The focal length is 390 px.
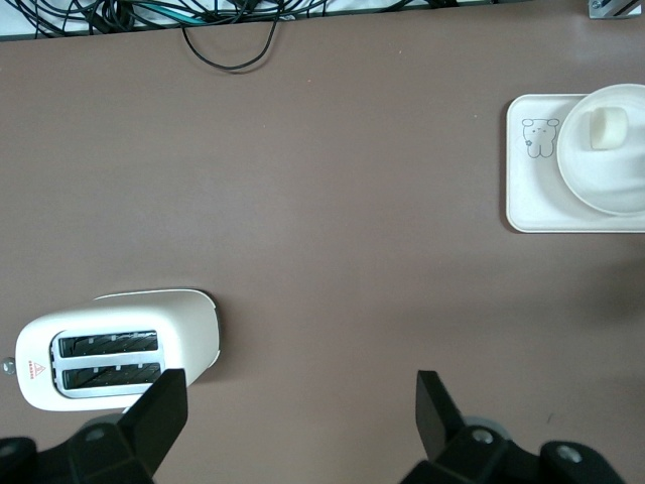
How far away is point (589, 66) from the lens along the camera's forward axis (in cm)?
63.0

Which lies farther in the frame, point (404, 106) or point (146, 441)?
point (404, 106)

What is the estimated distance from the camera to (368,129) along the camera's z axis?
639mm

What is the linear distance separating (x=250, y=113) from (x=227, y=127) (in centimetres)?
4.5

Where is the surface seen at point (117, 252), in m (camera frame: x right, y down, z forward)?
(-0.350, 0.010, 0.652)

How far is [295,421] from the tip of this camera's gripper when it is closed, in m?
0.541

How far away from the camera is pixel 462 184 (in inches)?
25.10

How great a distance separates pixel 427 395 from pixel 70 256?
70.2 cm

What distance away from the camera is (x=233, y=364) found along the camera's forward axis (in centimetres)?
65.2

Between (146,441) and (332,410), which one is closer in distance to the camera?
(146,441)

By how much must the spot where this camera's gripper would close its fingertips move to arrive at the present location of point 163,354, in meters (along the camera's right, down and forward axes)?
(-0.194, 0.074, 0.326)

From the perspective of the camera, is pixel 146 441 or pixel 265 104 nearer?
pixel 146 441

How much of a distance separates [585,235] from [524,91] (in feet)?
0.838

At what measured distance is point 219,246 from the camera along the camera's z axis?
64.9cm

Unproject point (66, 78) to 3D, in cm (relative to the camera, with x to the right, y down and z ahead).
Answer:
(-43.5, -28.2, 64.8)

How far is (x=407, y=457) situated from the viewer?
2.128 ft

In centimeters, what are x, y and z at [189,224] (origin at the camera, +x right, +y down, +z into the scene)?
(-22.6, -3.7, 64.9)

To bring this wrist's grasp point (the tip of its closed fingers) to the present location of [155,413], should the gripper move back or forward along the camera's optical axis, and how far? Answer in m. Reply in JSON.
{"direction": "back", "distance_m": 0.040}

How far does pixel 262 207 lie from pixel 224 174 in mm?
83

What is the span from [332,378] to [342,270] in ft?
0.593

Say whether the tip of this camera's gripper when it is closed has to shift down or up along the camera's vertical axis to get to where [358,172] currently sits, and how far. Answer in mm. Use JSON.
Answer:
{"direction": "up", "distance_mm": 183}

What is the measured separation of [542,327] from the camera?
0.638 meters

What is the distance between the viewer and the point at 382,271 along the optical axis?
25.34 inches

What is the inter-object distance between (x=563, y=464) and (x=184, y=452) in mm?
704

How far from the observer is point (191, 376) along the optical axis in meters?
0.525
